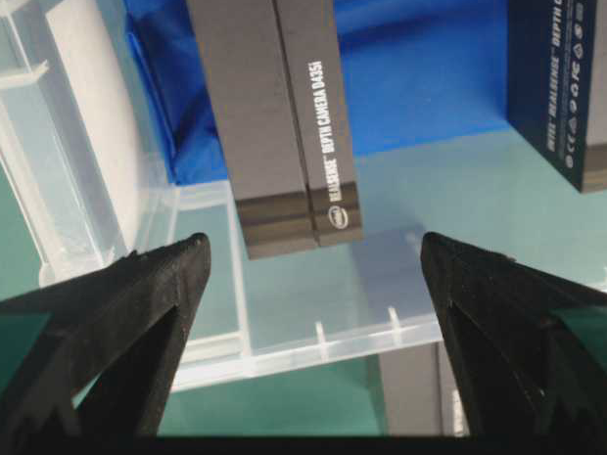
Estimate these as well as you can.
How far away from the viewer does point (93,346) sit in centimetres? Write numbers in words.
Answer:
nine centimetres
How far away from the viewer does point (20,127) sit in centimetres? Write numbers in words.
Answer:
nineteen centimetres
How far away from the viewer does point (273,312) sit in centimetres? Write numbers in words.
Answer:
twenty-six centimetres
How far away from the viewer does point (465,389) sit in centimetres? Write numbers in words.
Answer:
thirteen centimetres
How far away from the viewer does point (543,182) sit in centimetres? Write numbers in words.
Answer:
thirty-three centimetres
How far away from the viewer does point (150,309) sit in centimetres? Write numbers in words.
Answer:
eleven centimetres
depth from camera for point (335,186)
Use centimetres. Write numbers in words.
Answer:
twenty-seven centimetres
